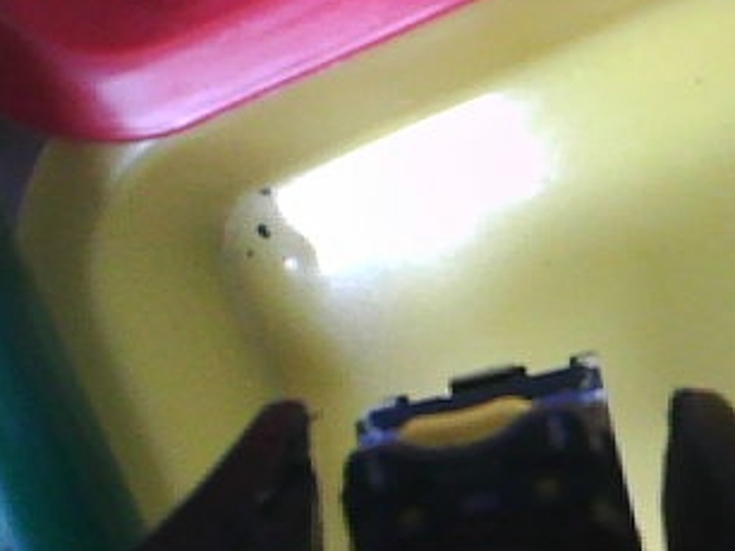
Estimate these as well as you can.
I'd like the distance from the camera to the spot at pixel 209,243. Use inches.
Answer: 8.4 in.
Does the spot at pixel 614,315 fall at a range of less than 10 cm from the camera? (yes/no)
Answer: No.
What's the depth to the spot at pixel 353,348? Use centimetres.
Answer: 21.7 cm.
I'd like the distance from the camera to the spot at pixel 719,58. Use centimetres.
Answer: 19.7 cm.
